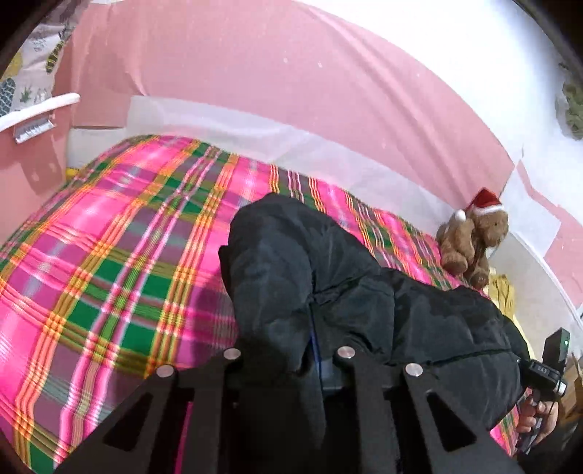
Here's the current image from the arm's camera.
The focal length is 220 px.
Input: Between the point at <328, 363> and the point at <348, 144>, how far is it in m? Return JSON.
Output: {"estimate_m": 0.753}
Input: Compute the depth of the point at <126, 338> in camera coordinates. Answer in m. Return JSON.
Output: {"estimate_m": 0.179}
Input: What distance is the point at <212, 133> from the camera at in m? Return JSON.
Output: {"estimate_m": 0.637}
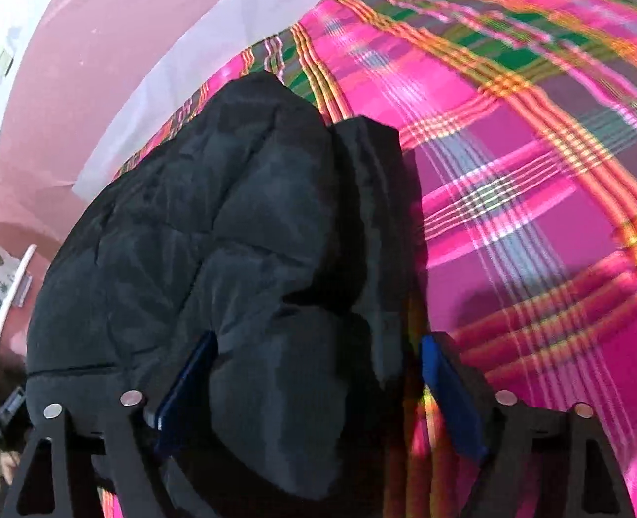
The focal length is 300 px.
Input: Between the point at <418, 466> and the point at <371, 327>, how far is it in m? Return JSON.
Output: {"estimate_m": 0.057}
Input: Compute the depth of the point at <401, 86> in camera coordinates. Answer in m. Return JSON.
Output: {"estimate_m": 0.216}
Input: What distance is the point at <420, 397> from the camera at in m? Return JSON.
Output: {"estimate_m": 0.103}
